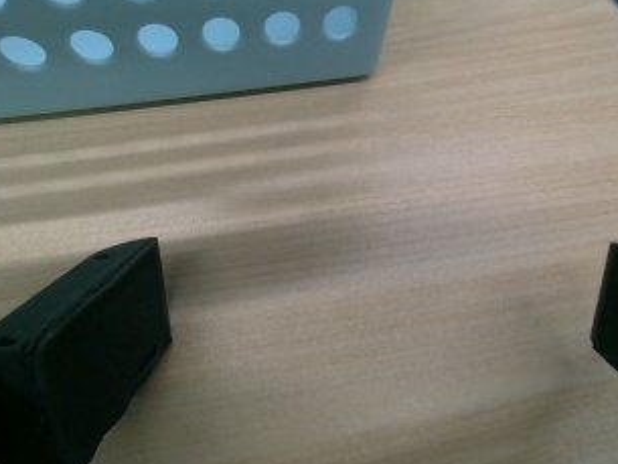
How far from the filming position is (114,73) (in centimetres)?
12.1

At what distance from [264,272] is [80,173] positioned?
5.9cm

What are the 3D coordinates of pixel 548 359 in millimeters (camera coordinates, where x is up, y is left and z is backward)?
(-31, -57, -101)

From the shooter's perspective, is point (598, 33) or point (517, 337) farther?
point (598, 33)

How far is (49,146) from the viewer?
0.417 feet

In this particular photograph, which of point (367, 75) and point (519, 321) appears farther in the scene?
point (367, 75)

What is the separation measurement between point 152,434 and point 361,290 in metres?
0.06

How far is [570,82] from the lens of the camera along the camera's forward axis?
14.1 centimetres

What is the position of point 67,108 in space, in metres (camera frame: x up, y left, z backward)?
(0.035, 0.068, -0.128)

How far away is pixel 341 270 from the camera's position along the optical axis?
0.364 ft

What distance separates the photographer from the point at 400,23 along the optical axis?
0.497 feet

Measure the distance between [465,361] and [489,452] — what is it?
0.02 meters

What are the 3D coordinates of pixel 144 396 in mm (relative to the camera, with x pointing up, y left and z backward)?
(-36, 36, -98)

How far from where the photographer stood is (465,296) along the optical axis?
108mm

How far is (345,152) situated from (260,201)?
0.095ft

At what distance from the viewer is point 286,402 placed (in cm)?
9.7

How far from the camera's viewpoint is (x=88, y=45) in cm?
11.2

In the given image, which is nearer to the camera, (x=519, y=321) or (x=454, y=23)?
(x=519, y=321)

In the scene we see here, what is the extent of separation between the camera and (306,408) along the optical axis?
0.10 meters

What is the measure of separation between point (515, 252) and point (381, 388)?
0.168 feet

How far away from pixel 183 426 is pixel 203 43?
93 mm
